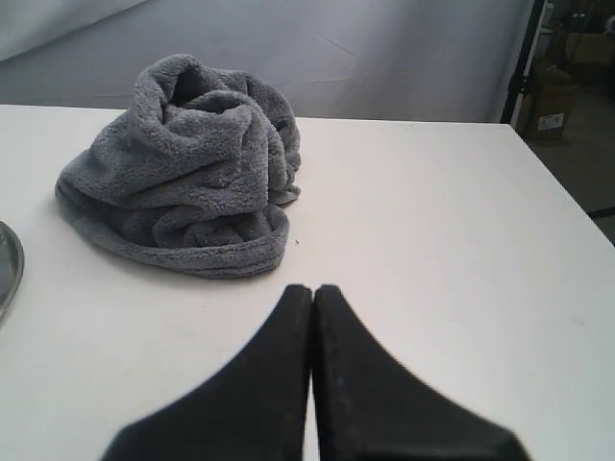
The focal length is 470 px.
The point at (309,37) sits 105.4 cm from the camera.
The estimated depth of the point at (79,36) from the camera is 103.3 cm.
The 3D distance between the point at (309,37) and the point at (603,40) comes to 327.3 cm.
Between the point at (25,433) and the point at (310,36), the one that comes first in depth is the point at (25,433).
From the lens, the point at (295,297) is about 10.8 cm away.
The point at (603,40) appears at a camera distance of 341.0 cm.
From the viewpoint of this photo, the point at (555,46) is 347.8 cm away.
